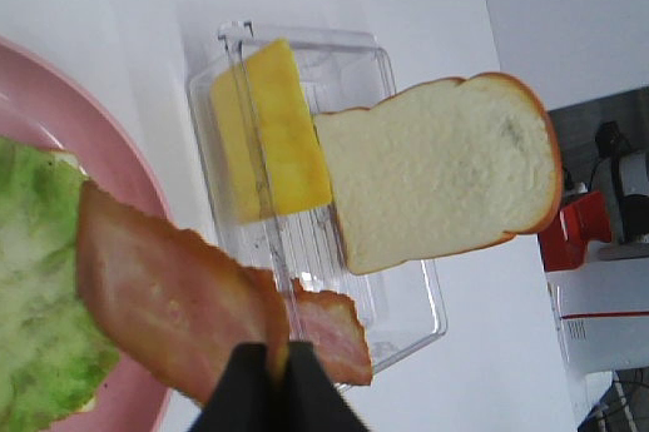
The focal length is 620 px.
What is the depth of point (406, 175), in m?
0.371
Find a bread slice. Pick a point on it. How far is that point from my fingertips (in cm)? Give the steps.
Where the fingertips would meet: pixel (266, 386), depth: about 12.1 cm
Bread slice: pixel (446, 169), depth: about 35.9 cm
Forward = object depth - fingertip depth = 35.9 - 12.1 = 23.8 cm
Right of the fingertips: about 10.4 cm
Down from the fingertips: about -6.3 cm
Distance = sqrt(forward^2 + right^2 + down^2) = sqrt(23.8^2 + 10.4^2 + (-6.3)^2) = 26.7 cm
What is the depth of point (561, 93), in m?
0.607
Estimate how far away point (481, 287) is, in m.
0.542
